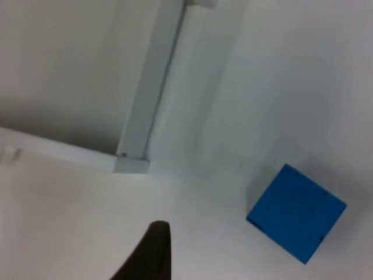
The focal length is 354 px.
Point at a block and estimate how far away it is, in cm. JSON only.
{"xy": [295, 213], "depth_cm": 24.7}
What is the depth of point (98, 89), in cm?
34.8
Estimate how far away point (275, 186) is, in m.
0.256
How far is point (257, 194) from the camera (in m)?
0.298
